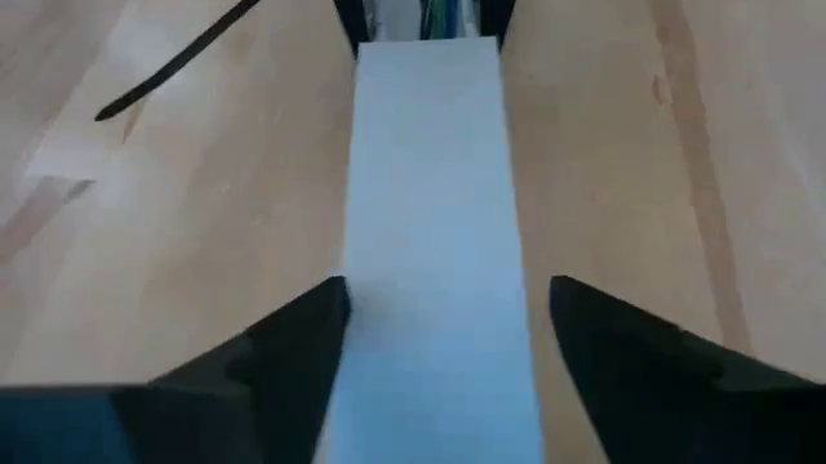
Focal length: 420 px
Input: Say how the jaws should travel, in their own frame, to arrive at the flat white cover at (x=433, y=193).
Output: Move the gripper 0.4 cm left, 2.3 cm up and 2.3 cm forward.
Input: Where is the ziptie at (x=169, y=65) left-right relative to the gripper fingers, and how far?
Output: Should be 14.4 cm left.
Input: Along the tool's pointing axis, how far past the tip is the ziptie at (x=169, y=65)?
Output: Roughly 15.1 cm.
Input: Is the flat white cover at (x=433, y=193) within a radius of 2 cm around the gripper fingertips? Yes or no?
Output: No.
